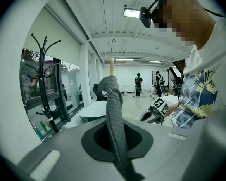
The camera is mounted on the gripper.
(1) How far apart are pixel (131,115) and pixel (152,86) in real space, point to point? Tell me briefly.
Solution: Around 2.73 m, point to point.
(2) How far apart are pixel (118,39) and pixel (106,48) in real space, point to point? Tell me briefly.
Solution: Around 0.83 m, point to point.
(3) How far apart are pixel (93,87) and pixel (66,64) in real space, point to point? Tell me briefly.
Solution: Around 1.51 m, point to point.
